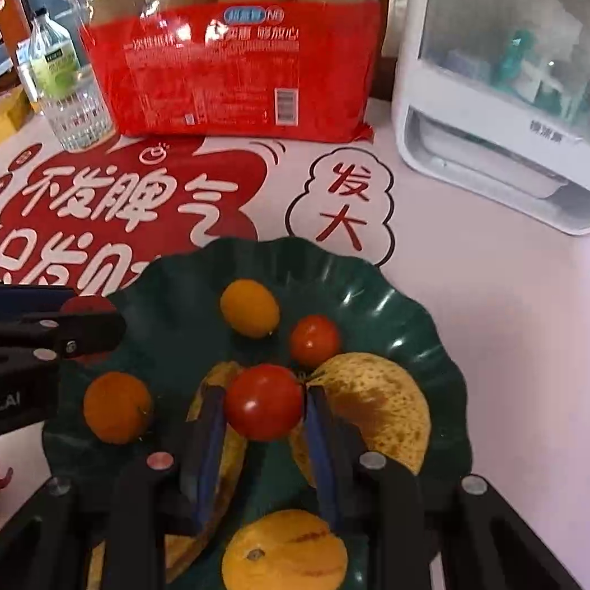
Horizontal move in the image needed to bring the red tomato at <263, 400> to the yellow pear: right.
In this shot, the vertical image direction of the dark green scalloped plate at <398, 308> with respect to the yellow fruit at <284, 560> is up.
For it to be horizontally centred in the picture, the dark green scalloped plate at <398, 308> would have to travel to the left.
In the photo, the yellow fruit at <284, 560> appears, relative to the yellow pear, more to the left.
